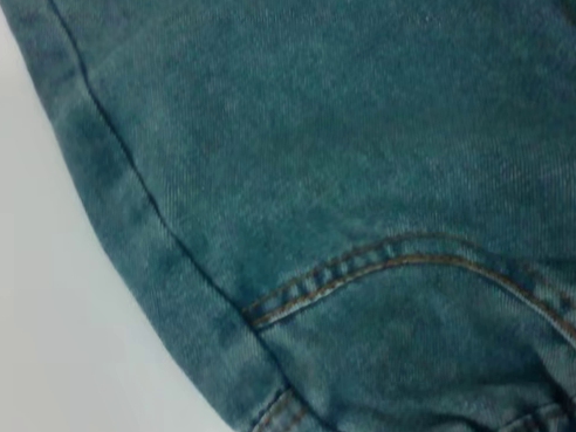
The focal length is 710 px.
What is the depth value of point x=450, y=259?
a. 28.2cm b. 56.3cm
a
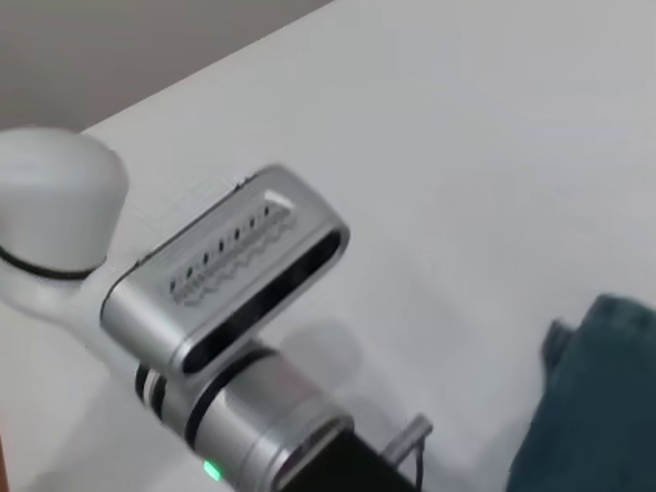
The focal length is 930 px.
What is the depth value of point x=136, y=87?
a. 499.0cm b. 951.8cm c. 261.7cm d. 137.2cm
d
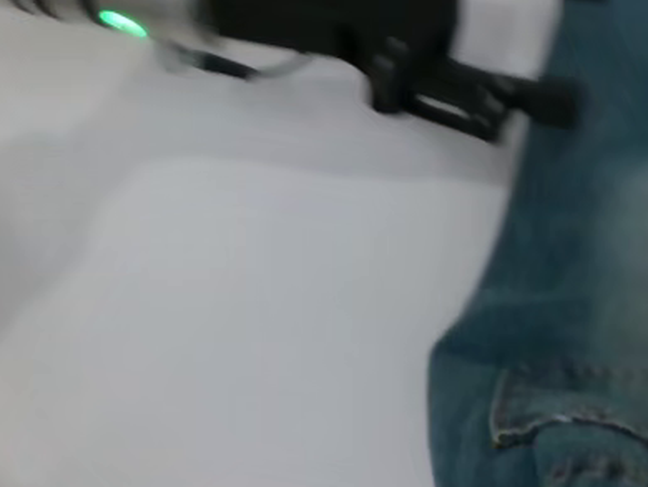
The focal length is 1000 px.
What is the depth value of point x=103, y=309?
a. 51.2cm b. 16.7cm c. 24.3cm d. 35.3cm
a
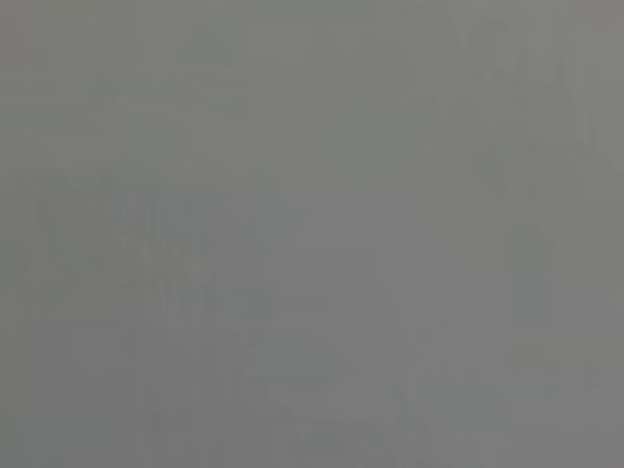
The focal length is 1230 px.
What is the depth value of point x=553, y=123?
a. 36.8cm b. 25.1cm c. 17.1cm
a
